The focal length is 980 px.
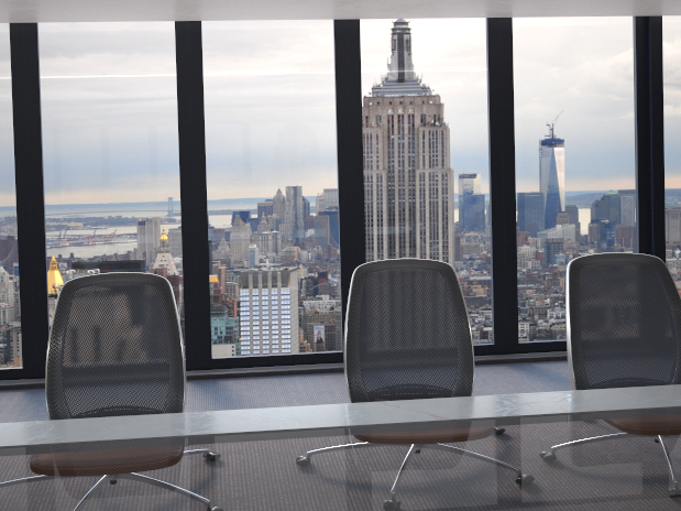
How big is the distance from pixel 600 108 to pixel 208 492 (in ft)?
18.7

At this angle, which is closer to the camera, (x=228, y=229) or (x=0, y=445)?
(x=0, y=445)

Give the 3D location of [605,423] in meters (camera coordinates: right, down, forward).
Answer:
(0.80, 0.50, 2.99)

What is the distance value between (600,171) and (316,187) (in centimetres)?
217

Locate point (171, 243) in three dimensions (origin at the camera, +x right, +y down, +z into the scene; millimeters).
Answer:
(-1224, -85, 7027)

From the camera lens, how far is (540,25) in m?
7.25

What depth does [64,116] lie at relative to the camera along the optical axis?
6832 millimetres

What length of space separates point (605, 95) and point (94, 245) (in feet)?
13.0

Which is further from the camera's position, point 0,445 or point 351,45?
point 351,45

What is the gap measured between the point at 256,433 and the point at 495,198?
4.67 metres

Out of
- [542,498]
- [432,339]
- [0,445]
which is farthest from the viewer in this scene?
[432,339]

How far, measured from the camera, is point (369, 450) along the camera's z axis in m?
2.77

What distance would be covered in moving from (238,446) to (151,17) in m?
4.30

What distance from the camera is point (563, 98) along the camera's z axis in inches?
289

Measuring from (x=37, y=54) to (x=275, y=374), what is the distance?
284 cm

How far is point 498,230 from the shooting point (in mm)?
7340

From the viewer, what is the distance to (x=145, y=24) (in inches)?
270

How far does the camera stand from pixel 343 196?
7.15 metres

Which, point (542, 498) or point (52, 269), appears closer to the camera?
point (542, 498)

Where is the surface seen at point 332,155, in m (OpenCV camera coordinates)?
(-0.06, -0.73, 7.13)

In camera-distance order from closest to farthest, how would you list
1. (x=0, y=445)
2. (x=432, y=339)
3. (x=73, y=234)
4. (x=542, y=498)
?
(x=542, y=498) → (x=0, y=445) → (x=432, y=339) → (x=73, y=234)

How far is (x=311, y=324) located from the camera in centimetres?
723

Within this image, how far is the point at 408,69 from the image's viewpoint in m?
7.15
